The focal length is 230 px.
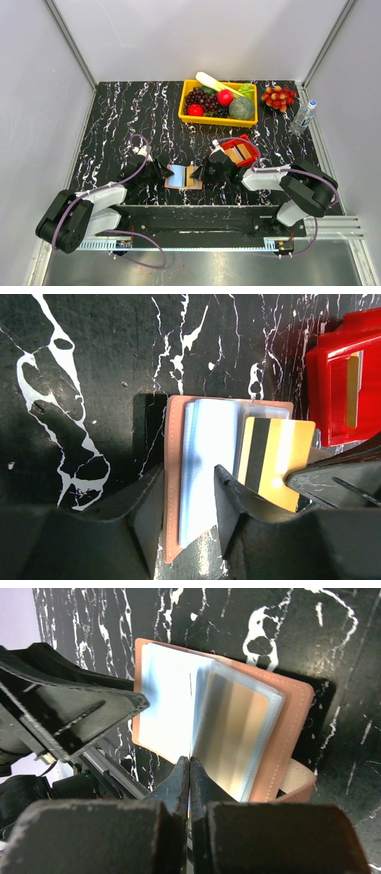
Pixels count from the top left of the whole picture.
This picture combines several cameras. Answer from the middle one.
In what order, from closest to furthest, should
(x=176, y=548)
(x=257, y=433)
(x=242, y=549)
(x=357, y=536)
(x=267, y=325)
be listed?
(x=357, y=536) → (x=242, y=549) → (x=176, y=548) → (x=257, y=433) → (x=267, y=325)

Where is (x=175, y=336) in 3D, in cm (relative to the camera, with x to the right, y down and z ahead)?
(-1.0, -6.3, 14.2)

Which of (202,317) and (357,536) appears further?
(202,317)

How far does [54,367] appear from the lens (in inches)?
4.01

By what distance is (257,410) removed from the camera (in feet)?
0.641

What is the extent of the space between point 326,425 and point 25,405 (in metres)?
0.287

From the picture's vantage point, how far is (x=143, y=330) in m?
0.127

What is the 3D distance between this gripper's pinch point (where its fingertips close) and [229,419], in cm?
4.8

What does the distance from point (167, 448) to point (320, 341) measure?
0.243m

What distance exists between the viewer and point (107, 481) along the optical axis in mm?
129

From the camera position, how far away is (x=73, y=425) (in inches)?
4.39

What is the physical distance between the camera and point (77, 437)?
0.114m

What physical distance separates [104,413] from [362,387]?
1.279 ft

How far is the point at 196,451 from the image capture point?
14.7cm

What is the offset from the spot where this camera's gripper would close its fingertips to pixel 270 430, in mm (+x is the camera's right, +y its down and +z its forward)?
(62, -26, 27)

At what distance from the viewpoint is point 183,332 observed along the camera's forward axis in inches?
5.74

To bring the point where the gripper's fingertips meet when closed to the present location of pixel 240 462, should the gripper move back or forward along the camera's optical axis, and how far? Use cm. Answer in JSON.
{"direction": "forward", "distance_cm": 3.5}

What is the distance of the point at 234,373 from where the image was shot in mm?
187

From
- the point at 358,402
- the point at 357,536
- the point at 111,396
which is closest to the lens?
the point at 357,536

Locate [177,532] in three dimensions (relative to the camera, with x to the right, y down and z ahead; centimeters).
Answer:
(-0.9, 6.1, 15.1)

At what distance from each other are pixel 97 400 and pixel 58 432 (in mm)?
24

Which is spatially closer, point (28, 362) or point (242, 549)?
point (242, 549)

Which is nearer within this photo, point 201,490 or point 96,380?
point 96,380

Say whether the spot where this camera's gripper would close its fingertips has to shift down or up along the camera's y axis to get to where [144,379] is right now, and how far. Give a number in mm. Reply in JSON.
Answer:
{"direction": "up", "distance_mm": 54}

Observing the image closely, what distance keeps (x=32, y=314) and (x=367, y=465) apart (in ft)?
0.737

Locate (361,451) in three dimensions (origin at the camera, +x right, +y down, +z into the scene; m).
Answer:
(0.139, 0.010, 0.187)

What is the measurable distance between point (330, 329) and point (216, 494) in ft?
0.989
